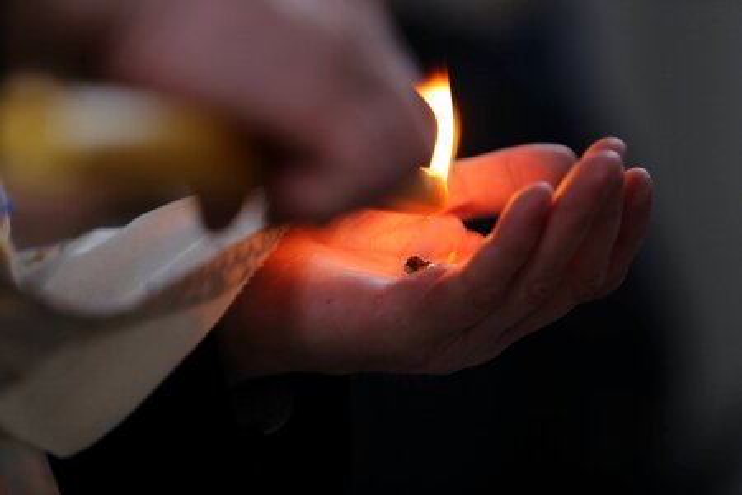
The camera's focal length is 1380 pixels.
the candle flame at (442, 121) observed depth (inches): 19.3
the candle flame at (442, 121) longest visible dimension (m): 0.037
